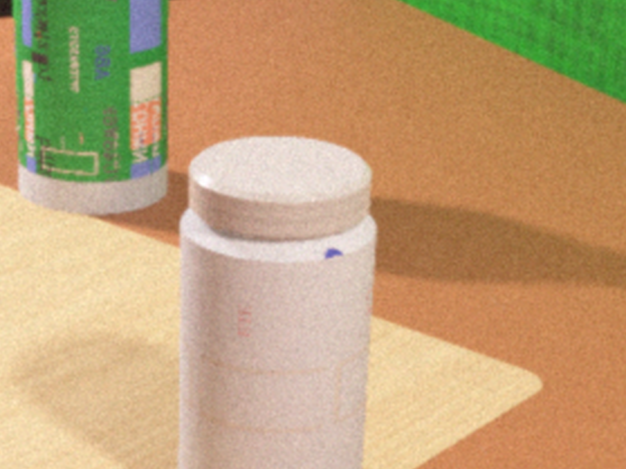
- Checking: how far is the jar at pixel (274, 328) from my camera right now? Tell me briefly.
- Approximately 22.4 inches.
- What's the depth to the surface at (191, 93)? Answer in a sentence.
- I'd say 40.3 inches.
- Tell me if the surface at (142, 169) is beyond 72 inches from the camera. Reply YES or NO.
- NO
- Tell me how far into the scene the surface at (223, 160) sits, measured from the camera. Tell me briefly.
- About 23.0 inches from the camera.
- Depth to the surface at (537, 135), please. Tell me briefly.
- 38.5 inches from the camera.
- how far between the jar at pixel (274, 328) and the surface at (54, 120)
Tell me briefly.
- About 11.7 inches apart.
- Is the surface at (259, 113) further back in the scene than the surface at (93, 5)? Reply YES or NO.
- YES
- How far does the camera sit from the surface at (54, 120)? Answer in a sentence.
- That's 32.9 inches.
